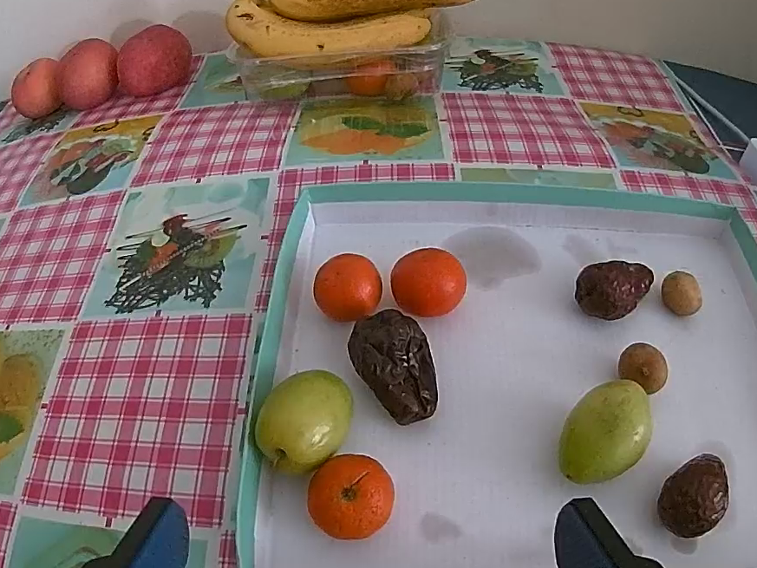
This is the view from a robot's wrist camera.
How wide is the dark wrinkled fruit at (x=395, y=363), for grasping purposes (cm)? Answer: Something like 3.4 centimetres.
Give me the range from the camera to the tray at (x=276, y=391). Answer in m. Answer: The camera is 0.227 metres from the tray at (x=276, y=391).
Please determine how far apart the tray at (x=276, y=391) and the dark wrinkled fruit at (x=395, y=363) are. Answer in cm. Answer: Roughly 5.5 centimetres.
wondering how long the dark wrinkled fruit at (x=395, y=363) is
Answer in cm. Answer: Maybe 5.5 centimetres.
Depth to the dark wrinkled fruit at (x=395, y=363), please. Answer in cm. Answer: Estimated at 23.9 centimetres.
